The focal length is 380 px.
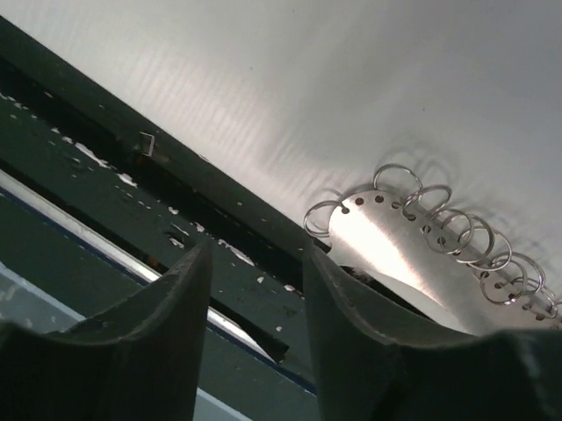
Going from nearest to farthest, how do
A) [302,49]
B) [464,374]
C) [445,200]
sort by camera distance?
[464,374] → [302,49] → [445,200]

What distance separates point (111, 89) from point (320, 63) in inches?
4.11

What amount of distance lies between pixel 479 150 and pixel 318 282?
10.7cm

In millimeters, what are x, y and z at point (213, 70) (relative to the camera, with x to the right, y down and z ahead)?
(-32, -65, 175)

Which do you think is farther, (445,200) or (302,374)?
(302,374)

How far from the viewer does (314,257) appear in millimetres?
131

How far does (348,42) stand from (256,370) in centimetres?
20.7

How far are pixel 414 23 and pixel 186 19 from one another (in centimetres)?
9.7

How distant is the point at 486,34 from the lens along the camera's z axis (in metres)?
0.154

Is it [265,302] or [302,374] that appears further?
[302,374]

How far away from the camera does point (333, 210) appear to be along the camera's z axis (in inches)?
7.82

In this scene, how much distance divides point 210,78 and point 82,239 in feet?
0.431

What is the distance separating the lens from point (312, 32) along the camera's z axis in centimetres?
16.2

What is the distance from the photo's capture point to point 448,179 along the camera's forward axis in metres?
0.182

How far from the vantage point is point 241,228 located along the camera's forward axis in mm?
215

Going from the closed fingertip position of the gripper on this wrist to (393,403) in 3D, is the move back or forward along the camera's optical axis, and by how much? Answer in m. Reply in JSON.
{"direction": "back", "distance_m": 0.090}

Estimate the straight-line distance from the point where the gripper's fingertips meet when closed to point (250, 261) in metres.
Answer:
0.070

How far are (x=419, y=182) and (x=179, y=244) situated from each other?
135 millimetres

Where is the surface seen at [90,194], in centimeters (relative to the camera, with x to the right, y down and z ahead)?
(-11.1, -0.9, 21.3)

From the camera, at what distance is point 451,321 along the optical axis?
21.9cm

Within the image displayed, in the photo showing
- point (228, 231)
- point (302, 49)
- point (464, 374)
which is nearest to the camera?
point (464, 374)

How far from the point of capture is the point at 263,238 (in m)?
0.216

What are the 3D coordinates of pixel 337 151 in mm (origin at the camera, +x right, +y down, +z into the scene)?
(27, -28, 184)

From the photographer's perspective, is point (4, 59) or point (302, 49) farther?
point (4, 59)

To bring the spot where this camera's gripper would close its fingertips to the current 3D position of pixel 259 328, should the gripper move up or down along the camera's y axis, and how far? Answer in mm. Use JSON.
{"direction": "down", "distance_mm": 58}

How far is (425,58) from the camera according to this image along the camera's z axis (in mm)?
161

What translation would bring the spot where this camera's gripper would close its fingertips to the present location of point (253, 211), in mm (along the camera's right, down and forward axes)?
(-6, -16, 60)
